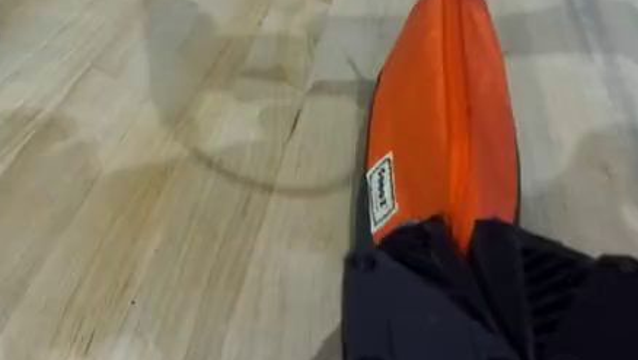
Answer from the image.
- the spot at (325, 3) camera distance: 44.1 cm.
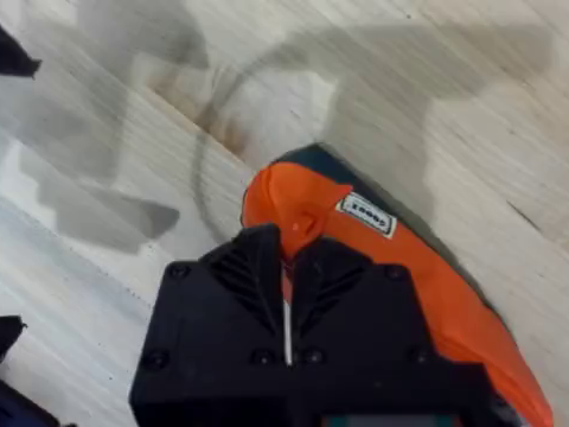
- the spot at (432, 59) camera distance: 26.7 cm.
